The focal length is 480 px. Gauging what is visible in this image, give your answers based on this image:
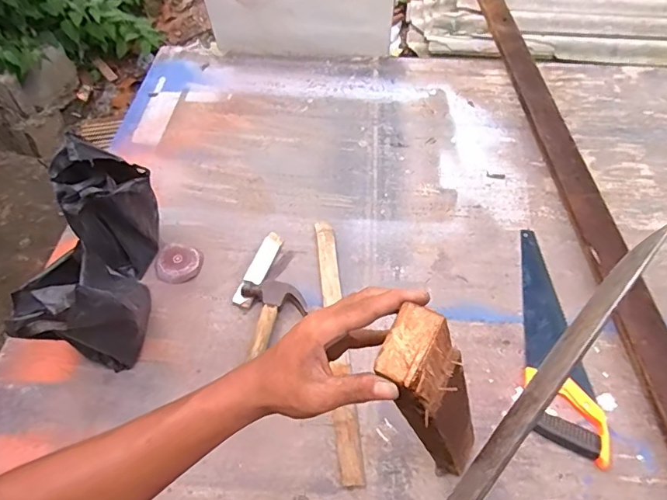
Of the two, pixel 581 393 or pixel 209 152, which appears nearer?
pixel 581 393

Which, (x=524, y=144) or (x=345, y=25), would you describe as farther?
(x=345, y=25)

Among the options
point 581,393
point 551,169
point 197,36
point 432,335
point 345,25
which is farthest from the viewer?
point 197,36

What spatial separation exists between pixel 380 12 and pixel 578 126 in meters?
0.558

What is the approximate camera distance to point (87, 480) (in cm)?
35.2

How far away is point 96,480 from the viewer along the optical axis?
1.156ft

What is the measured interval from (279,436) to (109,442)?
1.277ft

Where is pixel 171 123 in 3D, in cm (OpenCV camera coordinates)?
(-38.9, -30.4, 114.4)

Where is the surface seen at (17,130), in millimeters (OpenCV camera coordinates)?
(-1320, -501, 1960)

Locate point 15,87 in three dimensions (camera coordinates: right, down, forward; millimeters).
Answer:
(-1290, -659, 1902)

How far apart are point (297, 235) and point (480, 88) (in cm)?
65.1

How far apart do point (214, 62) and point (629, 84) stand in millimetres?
1076

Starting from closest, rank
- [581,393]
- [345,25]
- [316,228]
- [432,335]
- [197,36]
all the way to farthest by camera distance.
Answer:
[432,335]
[581,393]
[316,228]
[345,25]
[197,36]

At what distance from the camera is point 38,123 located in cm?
200.4

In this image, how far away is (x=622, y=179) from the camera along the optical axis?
1060 mm

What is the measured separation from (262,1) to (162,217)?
1.996 feet

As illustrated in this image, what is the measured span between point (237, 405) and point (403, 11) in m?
2.738

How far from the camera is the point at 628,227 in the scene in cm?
98.5

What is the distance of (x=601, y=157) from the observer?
1.101m

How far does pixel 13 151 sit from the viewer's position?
200.9cm

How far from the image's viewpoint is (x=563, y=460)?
2.347 ft

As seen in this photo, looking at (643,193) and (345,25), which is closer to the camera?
(643,193)

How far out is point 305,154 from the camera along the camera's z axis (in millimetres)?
1091
